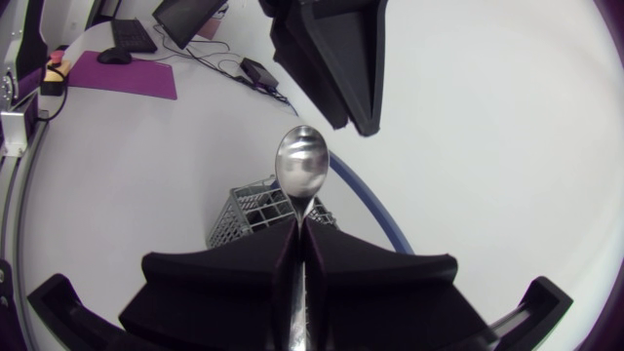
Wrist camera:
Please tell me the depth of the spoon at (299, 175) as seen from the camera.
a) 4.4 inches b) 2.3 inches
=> a
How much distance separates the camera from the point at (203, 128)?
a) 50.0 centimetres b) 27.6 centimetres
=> a
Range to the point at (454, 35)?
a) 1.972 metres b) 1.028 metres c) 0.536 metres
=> c
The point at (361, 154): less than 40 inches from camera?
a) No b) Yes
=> b
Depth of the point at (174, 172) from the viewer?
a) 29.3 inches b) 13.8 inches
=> b
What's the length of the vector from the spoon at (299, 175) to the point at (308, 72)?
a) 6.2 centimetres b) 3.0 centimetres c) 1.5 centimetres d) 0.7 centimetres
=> a
